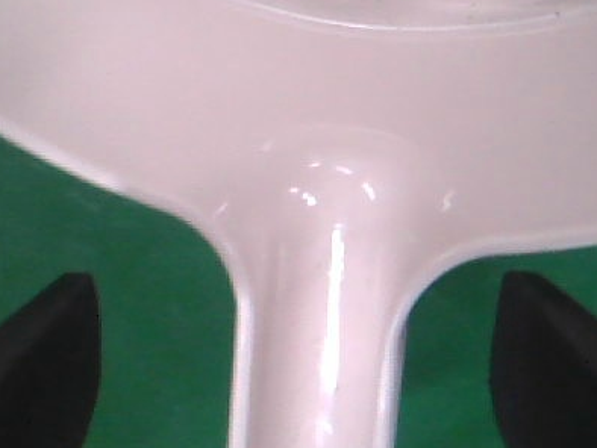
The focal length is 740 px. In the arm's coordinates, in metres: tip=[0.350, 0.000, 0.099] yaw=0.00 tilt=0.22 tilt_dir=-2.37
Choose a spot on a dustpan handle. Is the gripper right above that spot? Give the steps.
Dustpan handle: at (317, 382)
Where the gripper would land: (308, 298)
Offset right in the picture ≈ 0.003 m
Offset up in the picture ≈ -0.014 m
Picture right, in the arm's axes = (cos(yaw), sin(yaw)) = (cos(0.00), sin(0.00)) = (1.000, 0.000)
Picture up, in the arm's axes = (-sin(yaw), cos(yaw)) = (0.000, 1.000)
Move = offset right × picture right + offset up × picture up = 0.003 × (1.000, 0.000) + (-0.014) × (0.000, 1.000) = (0.003, -0.014) m
Goal = tip + move = (0.350, 0.000) + (0.003, -0.014) = (0.353, -0.014) m
Distance to move = √(0.003² + (-0.014)²) = 0.014 m
Lined up (within 0.02 m)? 0.014 < 0.02, so yes
